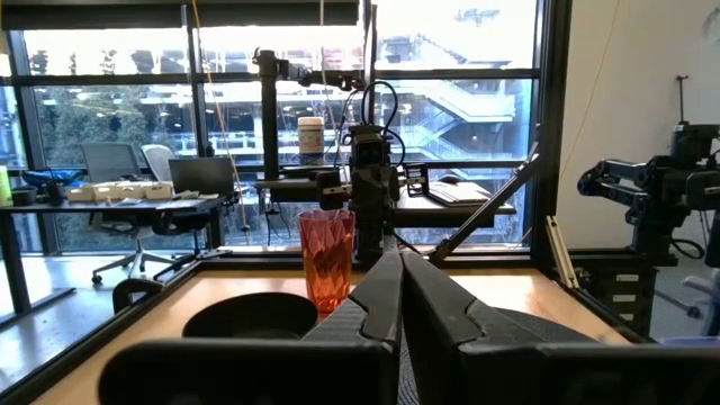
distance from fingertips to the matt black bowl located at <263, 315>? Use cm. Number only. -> 44.5
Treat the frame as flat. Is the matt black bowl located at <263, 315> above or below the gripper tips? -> below
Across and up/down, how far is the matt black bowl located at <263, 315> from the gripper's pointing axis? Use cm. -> left by 15.0; down by 26.1
